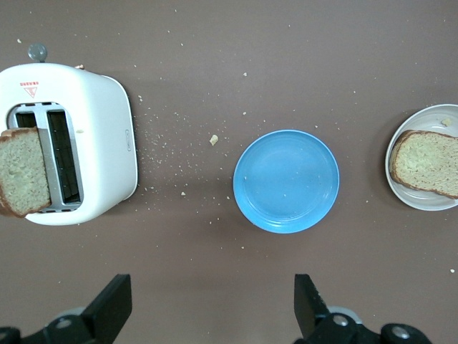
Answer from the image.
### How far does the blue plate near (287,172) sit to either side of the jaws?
Right: 11.6cm

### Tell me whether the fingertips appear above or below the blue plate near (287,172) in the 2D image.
Below

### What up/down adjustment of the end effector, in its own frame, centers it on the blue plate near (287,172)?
Up: 3.5cm

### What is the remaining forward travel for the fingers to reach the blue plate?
About 37.0cm

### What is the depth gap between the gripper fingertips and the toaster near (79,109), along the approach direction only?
About 20.6cm

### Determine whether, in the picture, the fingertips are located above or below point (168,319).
Above

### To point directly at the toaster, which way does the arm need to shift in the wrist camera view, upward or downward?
Up

